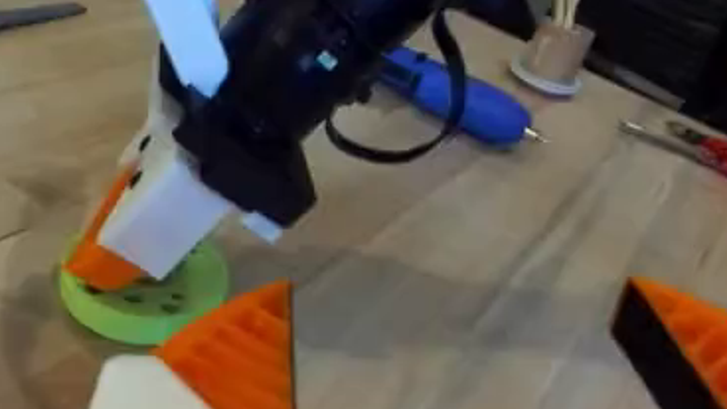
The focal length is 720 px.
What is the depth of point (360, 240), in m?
0.485
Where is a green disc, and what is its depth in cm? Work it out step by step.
Pixel: (137, 313)
Endpoints: (72, 313), (227, 285)
Span in pixels = sqrt((227 - 72)**2 + (313 - 285)**2) = 158 px
True span ~ 8.1 cm
Depth = focal length * true span / span in pixels = 720 * 8.1 / 158 = 36.9 cm
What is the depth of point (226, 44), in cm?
27.8
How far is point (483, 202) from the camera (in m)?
0.567
